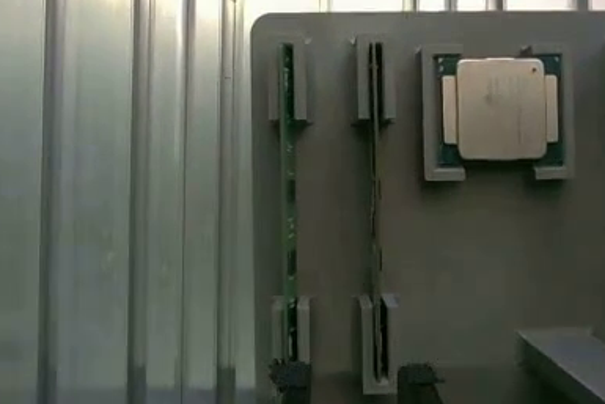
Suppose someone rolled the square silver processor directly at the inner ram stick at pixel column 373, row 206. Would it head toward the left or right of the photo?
left
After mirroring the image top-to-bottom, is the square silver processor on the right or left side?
right
